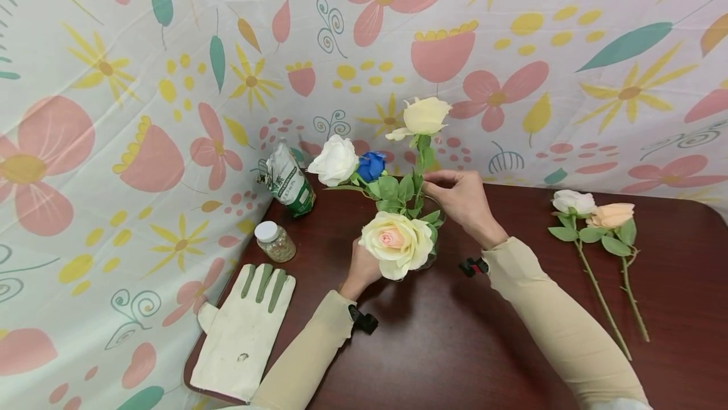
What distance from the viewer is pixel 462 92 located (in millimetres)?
456

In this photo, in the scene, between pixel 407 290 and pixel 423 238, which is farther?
pixel 407 290

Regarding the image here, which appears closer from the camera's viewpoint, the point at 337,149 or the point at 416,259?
the point at 416,259

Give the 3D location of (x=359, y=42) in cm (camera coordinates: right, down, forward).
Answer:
(0.8, -27.4, 40.8)

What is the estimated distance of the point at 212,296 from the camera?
0.577 meters

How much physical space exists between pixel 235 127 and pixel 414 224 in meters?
0.410

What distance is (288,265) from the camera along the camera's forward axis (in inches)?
24.22

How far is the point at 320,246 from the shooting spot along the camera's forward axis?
2.097 feet

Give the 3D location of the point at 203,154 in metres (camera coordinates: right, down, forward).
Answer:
(-0.236, -0.089, 0.424)

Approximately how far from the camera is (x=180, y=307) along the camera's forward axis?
0.488 meters

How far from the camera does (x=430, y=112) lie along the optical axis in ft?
1.233

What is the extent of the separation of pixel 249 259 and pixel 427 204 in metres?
0.431

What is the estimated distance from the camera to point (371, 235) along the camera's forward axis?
31.5 centimetres

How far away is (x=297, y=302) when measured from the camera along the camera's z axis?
1.820 feet

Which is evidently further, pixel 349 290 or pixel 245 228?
pixel 245 228

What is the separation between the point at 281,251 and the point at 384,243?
331 millimetres

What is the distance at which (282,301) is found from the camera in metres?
0.547

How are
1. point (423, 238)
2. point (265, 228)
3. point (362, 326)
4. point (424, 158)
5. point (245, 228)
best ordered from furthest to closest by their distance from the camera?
1. point (245, 228)
2. point (265, 228)
3. point (362, 326)
4. point (424, 158)
5. point (423, 238)

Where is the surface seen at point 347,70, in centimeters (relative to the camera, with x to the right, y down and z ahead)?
(-1.2, -25.6, 46.0)

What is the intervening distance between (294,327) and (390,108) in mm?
503

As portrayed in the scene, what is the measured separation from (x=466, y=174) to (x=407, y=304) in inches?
11.77

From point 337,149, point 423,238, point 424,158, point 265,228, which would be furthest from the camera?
point 265,228

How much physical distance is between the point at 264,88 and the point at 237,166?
18.6cm
